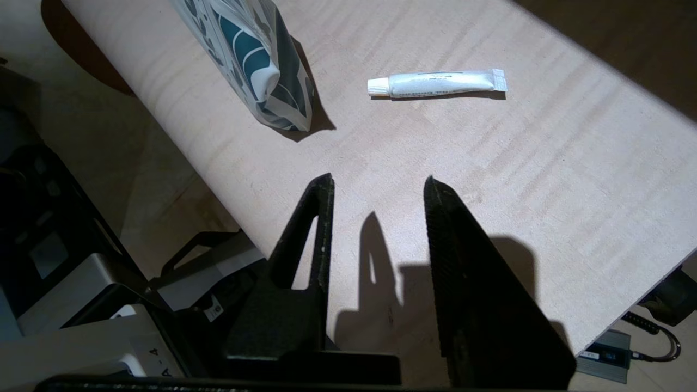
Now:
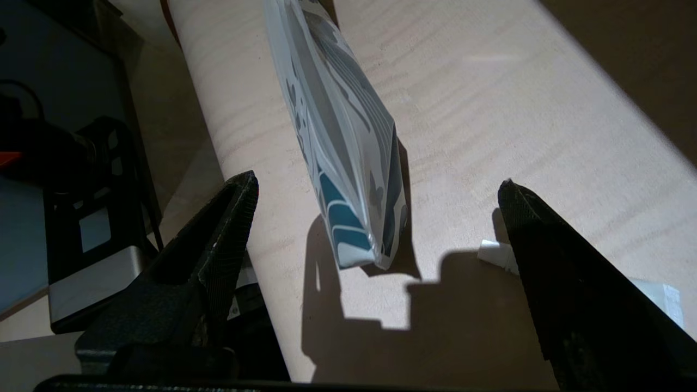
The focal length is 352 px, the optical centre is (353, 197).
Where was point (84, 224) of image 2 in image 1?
[36, 253]
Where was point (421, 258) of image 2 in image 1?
[332, 114]
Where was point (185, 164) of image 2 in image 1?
[126, 195]
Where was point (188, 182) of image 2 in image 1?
[133, 211]
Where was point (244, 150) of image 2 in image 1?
[170, 88]
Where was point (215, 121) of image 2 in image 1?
[137, 76]
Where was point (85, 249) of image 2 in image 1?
[43, 275]
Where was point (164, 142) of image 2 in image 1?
[96, 180]
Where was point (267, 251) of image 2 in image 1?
[211, 158]
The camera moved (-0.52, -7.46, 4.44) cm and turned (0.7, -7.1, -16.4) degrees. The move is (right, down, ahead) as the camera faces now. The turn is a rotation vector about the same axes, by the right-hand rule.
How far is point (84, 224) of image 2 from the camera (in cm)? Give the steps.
In image 1: (36, 253)
Lens distortion: small
Without the rotation = (36, 253) rotated by (-0.7, 7.1, 16.4) degrees = (104, 174)
Disparity in y = 174 - 224 = -50 px
Pixels from centre = 174 - 197 = -23 px
Depth = (focal length × move down - pixels from centre × move ahead) / disparity = (352 × (-7.46) - (-23) × 4.44) / (-50) = (-2625.92 - (-102.12)) / (-50) = -2523.8 / (-50) = 50.5 cm
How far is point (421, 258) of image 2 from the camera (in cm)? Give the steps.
In image 1: (332, 114)
Lens distortion: small
Without the rotation = (332, 114) rotated by (-0.7, 7.1, 16.4) degrees = (399, 122)
Disparity in y = 122 - 258 = -136 px
Pixels from centre = 122 - 197 = -75 px
Depth = (focal length × move down - pixels from centre × move ahead) / disparity = (352 × (-7.46) - (-75) × 4.44) / (-136) = (-2625.92 - (-333)) / (-136) = -2292.92 / (-136) = 16.9 cm
